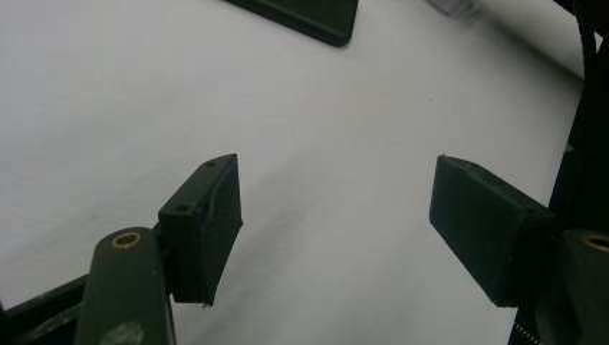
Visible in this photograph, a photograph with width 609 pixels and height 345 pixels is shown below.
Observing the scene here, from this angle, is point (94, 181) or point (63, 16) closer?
point (94, 181)

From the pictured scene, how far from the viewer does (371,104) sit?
0.219 m

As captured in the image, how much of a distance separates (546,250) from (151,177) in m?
0.151

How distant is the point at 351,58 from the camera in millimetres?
237

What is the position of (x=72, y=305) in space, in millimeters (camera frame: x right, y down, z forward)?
(-46, 26, 62)

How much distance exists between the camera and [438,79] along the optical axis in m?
0.260

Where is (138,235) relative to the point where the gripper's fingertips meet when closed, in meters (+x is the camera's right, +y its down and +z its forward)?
(-0.048, 0.012, -0.040)

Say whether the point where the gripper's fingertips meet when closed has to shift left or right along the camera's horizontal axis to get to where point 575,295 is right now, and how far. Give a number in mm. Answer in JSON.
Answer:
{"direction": "right", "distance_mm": 39}

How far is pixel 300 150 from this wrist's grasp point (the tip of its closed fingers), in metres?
0.073

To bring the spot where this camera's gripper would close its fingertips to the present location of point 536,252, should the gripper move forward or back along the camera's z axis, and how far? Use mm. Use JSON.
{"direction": "back", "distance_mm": 41}

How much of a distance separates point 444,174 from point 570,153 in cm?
25.6

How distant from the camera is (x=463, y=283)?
0.173 metres

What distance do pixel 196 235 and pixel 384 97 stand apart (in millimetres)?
191

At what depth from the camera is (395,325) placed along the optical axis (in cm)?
15.1

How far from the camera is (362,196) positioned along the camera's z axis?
0.180m

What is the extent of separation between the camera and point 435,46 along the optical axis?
28.3 cm

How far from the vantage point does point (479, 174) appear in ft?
0.286

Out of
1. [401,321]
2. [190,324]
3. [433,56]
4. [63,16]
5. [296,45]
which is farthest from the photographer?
[433,56]

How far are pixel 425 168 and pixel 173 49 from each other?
0.580 ft

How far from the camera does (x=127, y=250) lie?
66 mm

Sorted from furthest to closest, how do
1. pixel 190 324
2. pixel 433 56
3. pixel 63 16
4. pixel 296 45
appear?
1. pixel 433 56
2. pixel 296 45
3. pixel 63 16
4. pixel 190 324

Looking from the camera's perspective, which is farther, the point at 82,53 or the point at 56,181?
the point at 82,53

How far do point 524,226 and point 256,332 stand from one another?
10.8 centimetres

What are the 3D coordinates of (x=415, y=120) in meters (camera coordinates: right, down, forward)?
(0.081, -0.038, 0.226)

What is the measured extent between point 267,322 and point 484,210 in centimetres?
9.9

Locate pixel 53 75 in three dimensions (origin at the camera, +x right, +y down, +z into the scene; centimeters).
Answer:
(-12.8, -5.0, 15.7)

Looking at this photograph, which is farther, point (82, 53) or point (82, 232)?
point (82, 53)
